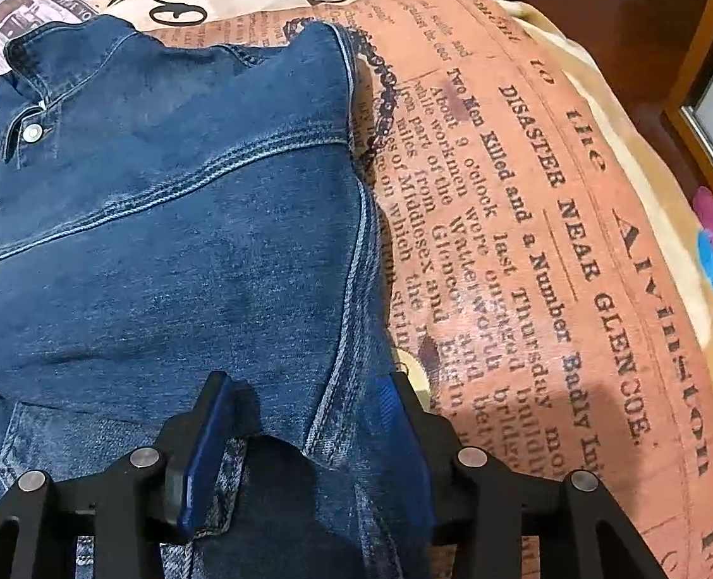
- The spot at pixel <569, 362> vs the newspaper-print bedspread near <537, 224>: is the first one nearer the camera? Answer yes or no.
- yes
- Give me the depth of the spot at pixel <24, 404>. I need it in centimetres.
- The spot at pixel <24, 404> sits about 12.0 cm away.
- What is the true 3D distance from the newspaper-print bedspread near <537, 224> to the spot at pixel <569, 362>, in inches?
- I get 2.4 in.
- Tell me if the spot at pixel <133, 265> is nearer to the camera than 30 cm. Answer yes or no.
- yes
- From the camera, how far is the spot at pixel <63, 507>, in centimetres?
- The camera is 5.5 cm from the spot at pixel <63, 507>.
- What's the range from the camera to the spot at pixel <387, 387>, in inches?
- The spot at pixel <387, 387> sits about 4.5 in away.
